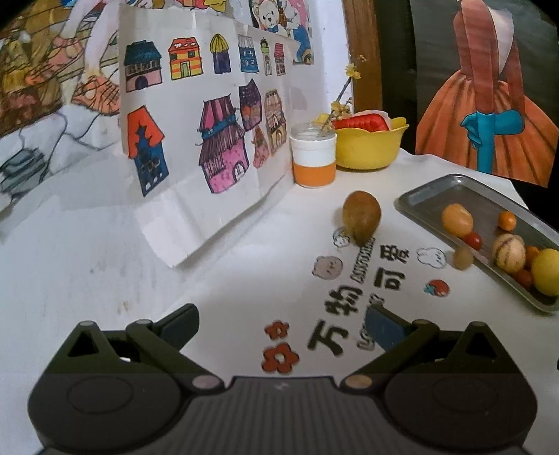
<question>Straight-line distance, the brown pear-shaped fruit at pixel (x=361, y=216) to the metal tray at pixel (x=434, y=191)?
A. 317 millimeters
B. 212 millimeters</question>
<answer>B</answer>
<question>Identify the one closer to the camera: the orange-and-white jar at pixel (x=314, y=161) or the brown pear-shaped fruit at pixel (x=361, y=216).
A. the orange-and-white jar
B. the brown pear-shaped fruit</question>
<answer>B</answer>
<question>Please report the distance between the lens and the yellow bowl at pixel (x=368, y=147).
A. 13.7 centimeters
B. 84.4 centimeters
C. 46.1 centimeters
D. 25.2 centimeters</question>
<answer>C</answer>
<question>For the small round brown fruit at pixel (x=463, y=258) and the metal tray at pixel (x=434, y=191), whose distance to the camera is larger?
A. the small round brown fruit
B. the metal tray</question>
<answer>B</answer>
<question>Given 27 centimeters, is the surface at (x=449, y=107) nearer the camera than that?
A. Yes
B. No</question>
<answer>B</answer>
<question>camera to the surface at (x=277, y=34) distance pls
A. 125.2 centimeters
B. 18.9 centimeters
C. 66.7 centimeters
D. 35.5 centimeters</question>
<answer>D</answer>
